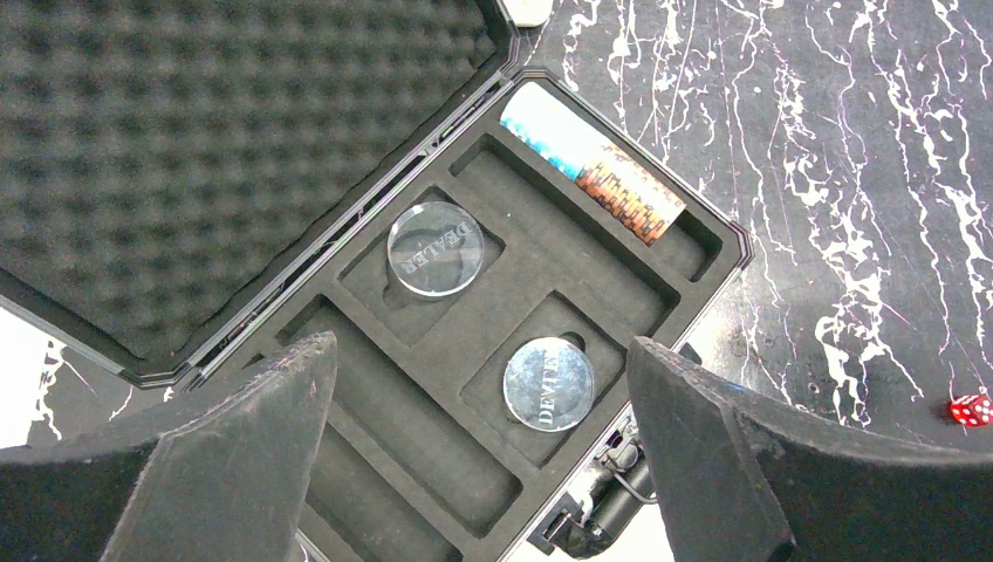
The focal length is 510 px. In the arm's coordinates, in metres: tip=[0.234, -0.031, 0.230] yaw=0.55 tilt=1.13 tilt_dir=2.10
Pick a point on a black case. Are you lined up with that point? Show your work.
Black case: at (436, 477)
Where the gripper would land, going straight down: (466, 383)
Error right in the image ≈ -0.016 m
Error up in the image ≈ -0.056 m
Image right, in the arm's axes = (cos(yaw), sin(yaw)) = (cos(0.55), sin(0.55)) = (0.853, 0.523)
Image up, in the arm's axes = (-sin(yaw), cos(yaw)) = (-0.523, 0.853)
Move = error right × image right + error up × image up = -0.016 × (0.853, 0.523) + (-0.056) × (-0.523, 0.853) = (0.016, -0.056) m
Target = tip + move = (0.234, -0.031) + (0.016, -0.056) = (0.250, -0.087) m
Distance to move = √(0.016² + (-0.056)²) = 0.058 m
Lined up (within 0.02 m)? 0.058 ≥ 0.02, so no
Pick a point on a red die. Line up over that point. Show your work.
Red die: at (970, 409)
Where the gripper would land, going straight down: (466, 383)
Error right in the image ≈ 0.369 m
Error up in the image ≈ -0.013 m
Image right, in the arm's axes = (cos(yaw), sin(yaw)) = (cos(0.55), sin(0.55)) = (0.853, 0.523)
Image up, in the arm's axes = (-sin(yaw), cos(yaw)) = (-0.523, 0.853)
Move = error right × image right + error up × image up = 0.369 × (0.853, 0.523) + (-0.013) × (-0.523, 0.853) = (0.322, 0.182) m
Target = tip + move = (0.234, -0.031) + (0.322, 0.182) = (0.556, 0.151) m
Distance to move = √(0.322² + 0.182²) = 0.370 m
Lined up already (within 0.02 m)? 0.370 ≥ 0.02, so no
